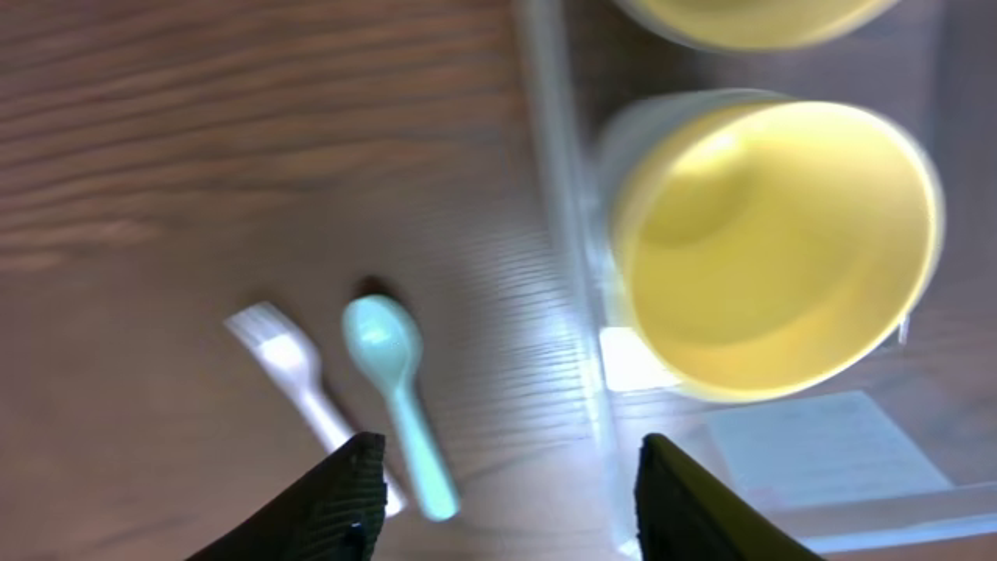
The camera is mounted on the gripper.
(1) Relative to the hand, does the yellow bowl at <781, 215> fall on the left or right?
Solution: Right
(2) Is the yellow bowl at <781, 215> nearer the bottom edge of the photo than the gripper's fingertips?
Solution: No
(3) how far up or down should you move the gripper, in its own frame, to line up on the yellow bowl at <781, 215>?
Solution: 0.7 in up
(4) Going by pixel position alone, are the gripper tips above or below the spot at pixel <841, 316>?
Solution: Below
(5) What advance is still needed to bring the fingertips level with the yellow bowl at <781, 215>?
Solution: 3.6 in
